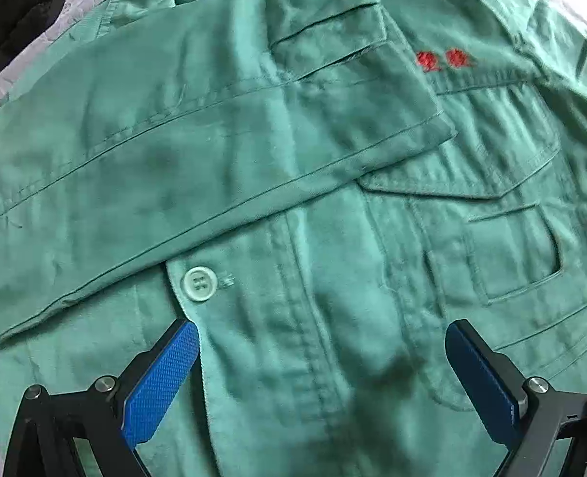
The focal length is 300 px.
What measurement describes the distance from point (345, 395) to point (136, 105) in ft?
0.633

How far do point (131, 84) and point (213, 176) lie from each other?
97 millimetres

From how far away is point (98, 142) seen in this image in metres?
0.143

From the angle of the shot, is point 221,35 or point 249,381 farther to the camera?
point 221,35

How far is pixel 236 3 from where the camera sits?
161 millimetres

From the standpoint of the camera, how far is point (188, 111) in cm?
14.4

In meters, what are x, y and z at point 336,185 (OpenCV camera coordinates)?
(0.020, -0.025, 0.137)

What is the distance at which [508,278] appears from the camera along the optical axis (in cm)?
12.5

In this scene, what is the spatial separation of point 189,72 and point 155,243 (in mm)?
103

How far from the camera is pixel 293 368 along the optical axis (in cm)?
12.3

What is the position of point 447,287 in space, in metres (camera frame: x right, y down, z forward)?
(0.073, 0.024, 0.127)

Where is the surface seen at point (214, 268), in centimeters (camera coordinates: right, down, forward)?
(-3.7, 1.4, 13.4)

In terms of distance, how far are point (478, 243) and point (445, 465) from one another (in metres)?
0.117

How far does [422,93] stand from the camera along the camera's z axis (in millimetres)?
138

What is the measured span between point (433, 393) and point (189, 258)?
0.134 meters

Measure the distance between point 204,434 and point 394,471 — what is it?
0.307 ft

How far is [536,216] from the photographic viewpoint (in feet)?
0.420

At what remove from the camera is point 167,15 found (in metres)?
0.159

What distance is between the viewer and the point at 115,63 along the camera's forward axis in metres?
0.154
